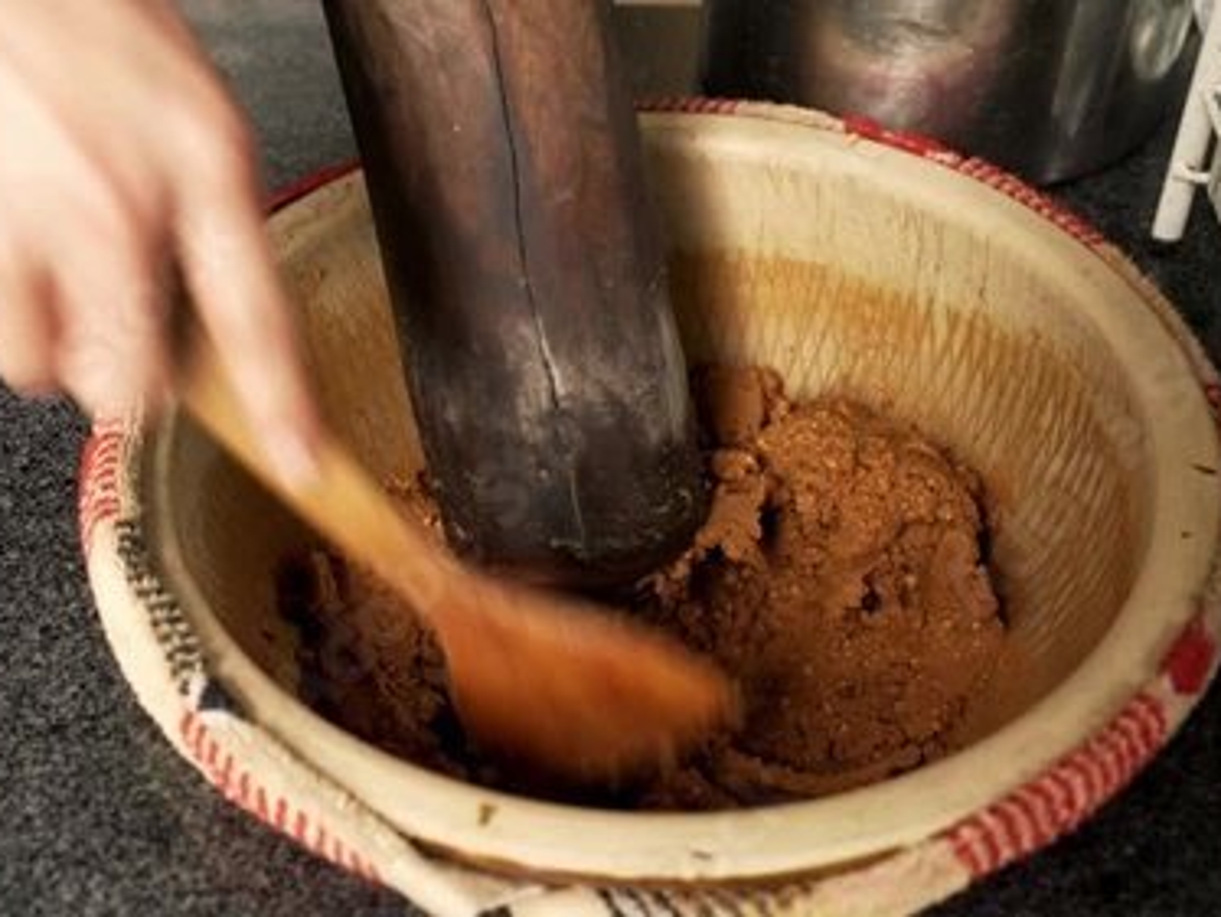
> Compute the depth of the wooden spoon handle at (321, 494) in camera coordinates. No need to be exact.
69 centimetres
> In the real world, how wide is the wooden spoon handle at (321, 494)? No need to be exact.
2 centimetres
